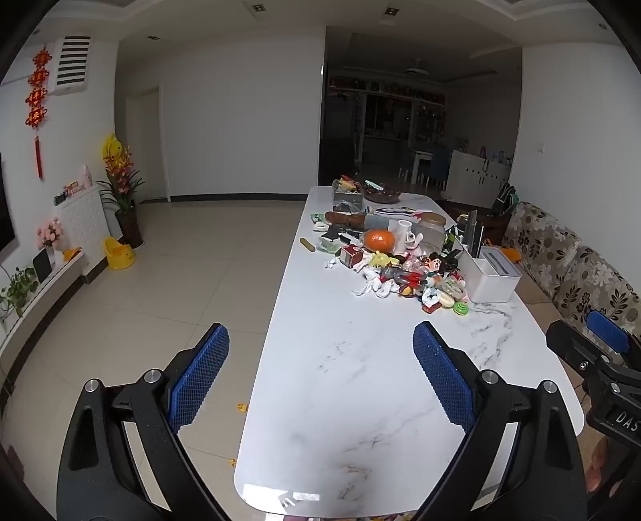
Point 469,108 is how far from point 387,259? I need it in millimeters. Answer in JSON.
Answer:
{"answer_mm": 5446}
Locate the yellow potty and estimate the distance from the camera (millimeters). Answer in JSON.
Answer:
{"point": [118, 252], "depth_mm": 1788}
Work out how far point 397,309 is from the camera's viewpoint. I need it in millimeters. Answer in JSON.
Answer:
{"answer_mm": 604}
